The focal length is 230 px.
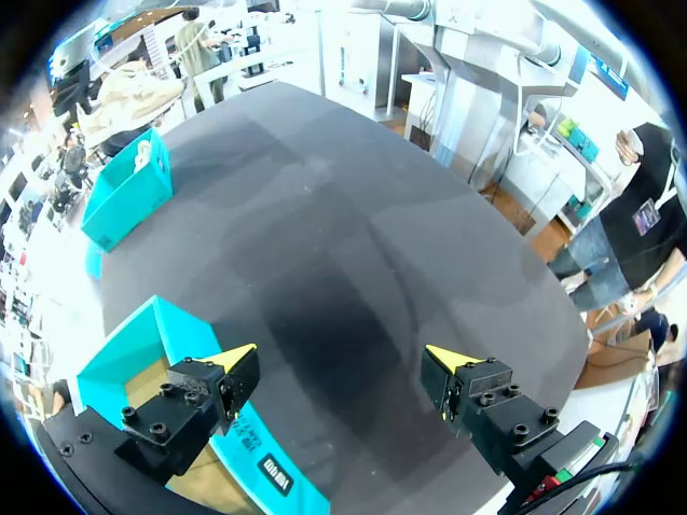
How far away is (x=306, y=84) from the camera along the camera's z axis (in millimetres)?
2473

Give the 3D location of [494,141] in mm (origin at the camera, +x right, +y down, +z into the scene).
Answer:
(567, -439, 637)

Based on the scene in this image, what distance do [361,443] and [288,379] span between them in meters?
0.15

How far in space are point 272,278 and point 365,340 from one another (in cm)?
18.5

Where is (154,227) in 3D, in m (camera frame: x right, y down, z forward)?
(-0.493, -0.081, 0.443)

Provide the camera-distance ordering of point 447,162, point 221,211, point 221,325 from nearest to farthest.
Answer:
point 221,325
point 221,211
point 447,162

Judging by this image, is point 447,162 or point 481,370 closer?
point 481,370

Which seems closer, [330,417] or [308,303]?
[330,417]

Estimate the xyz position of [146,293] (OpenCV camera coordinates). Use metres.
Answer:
(-0.432, 0.076, 0.356)

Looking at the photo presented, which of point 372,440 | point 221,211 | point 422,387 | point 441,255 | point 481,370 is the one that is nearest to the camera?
point 481,370

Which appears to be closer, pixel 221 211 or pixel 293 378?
pixel 293 378

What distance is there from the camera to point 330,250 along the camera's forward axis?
0.40m

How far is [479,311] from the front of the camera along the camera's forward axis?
13.46 inches

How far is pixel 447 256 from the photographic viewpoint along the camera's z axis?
39.5 cm

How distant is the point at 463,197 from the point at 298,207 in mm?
375

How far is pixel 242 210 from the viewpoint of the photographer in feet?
1.49

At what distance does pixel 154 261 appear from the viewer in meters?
0.40

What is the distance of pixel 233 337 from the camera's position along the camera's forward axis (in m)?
0.32

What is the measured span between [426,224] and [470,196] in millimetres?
168

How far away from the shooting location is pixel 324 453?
0.24 metres

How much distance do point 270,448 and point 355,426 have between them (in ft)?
0.41

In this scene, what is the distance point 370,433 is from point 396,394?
7.1cm

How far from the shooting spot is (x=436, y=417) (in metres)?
0.26
